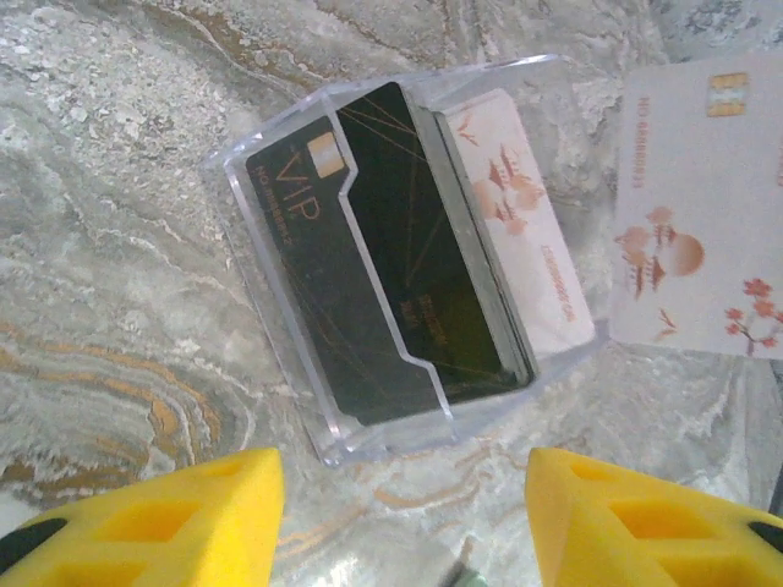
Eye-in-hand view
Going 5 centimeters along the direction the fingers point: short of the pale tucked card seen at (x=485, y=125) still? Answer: yes
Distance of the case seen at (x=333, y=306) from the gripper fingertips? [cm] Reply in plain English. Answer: Around 6.3 centimeters to the case.
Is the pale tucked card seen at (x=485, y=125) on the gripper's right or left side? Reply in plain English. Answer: Right for the pale tucked card seen at (x=485, y=125).
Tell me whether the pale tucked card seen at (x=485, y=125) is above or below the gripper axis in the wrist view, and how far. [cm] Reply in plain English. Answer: Around 5.4 centimeters up, I think.
